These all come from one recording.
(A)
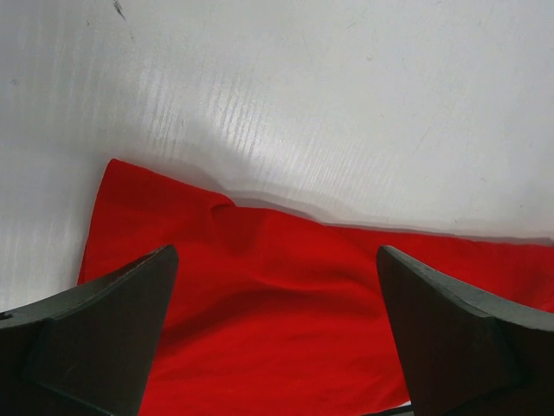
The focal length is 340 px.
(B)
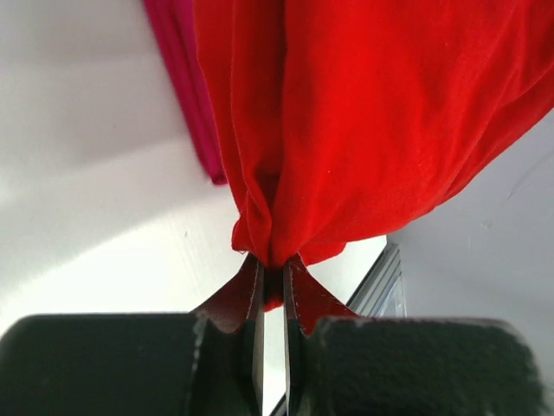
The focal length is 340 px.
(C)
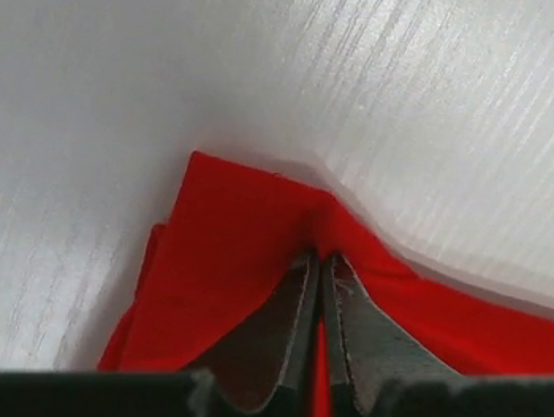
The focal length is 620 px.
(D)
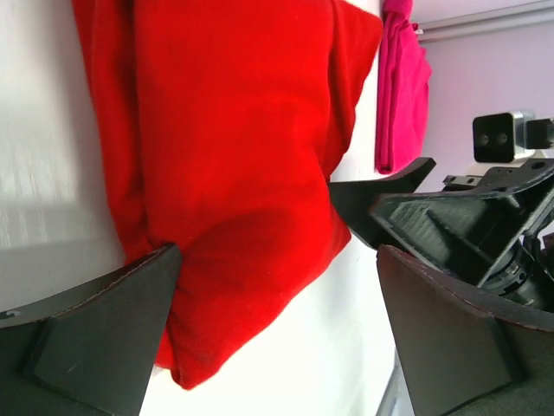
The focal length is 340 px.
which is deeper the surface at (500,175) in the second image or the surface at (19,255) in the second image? Between the surface at (500,175) in the second image and the surface at (19,255) in the second image, the one lying at greater depth is the surface at (500,175) in the second image.
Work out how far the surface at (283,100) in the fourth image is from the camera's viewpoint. The camera is separated from the surface at (283,100) in the fourth image by 158 mm.
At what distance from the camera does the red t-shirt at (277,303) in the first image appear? The distance between the lens and the red t-shirt at (277,303) in the first image is 207 mm.
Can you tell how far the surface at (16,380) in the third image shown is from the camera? The surface at (16,380) in the third image shown sits 36 mm from the camera.
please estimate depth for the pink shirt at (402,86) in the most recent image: In camera coordinates, the pink shirt at (402,86) in the most recent image has a depth of 491 mm.
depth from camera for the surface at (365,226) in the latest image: The picture puts the surface at (365,226) in the latest image at a depth of 284 mm.
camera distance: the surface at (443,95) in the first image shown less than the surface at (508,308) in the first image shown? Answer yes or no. no
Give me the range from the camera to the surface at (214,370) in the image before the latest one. From the lens, the surface at (214,370) in the image before the latest one is about 80 mm away.
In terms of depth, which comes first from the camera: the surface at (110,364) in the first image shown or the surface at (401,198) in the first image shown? The surface at (110,364) in the first image shown and the surface at (401,198) in the first image shown differ in depth, and the closer of them is the surface at (110,364) in the first image shown.
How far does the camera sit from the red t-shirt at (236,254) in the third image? The red t-shirt at (236,254) in the third image lies at roughly 147 mm from the camera.
